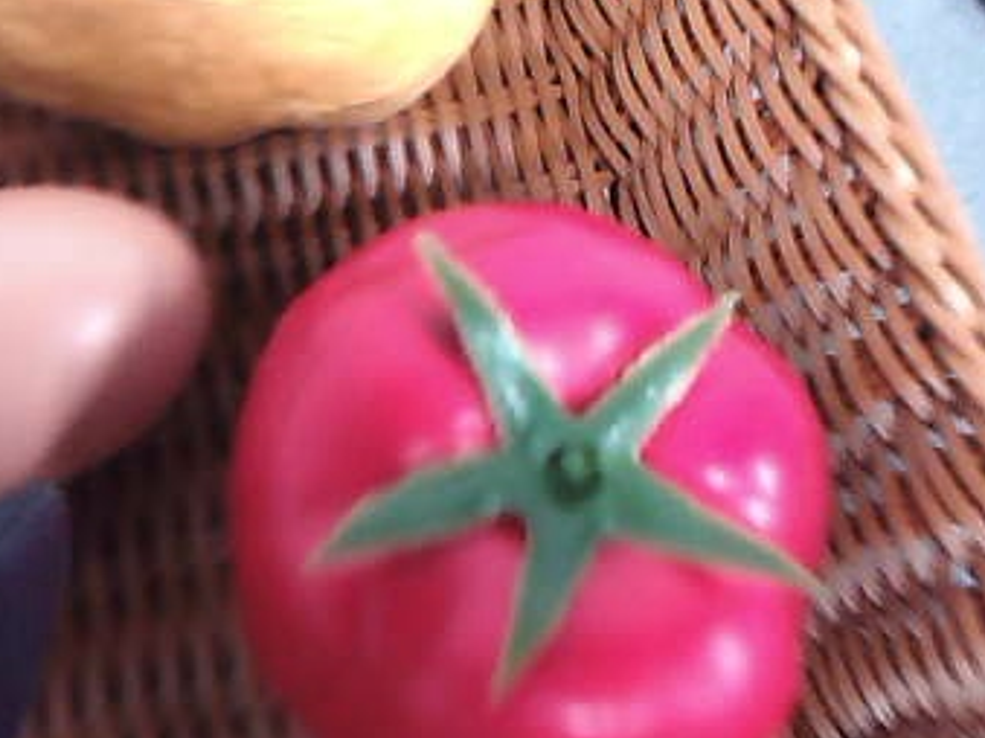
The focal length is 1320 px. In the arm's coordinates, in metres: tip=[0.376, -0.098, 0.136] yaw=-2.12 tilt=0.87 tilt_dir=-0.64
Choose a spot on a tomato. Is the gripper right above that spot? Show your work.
Tomato: pixel (530, 518)
Where the gripper would land: (541, 578)
Gap right in the image ≈ -0.001 m
Gap up in the image ≈ 0.006 m
Image right, in the arm's axes = (cos(yaw), sin(yaw)) = (cos(-2.12), sin(-2.12)) = (-0.522, -0.853)
Image up, in the arm's axes = (-sin(yaw), cos(yaw)) = (0.853, -0.522)
Move = gap right × image right + gap up × image up = -0.001 × (-0.522, -0.853) + 0.006 × (0.853, -0.522) = (0.006, -0.002) m
Goal = tip + move = (0.376, -0.098) + (0.006, -0.002) = (0.382, -0.100) m
Distance to move = √(0.006² + (-0.002)²) = 0.006 m
Lined up (within 0.02 m)? 0.006 < 0.02, so yes
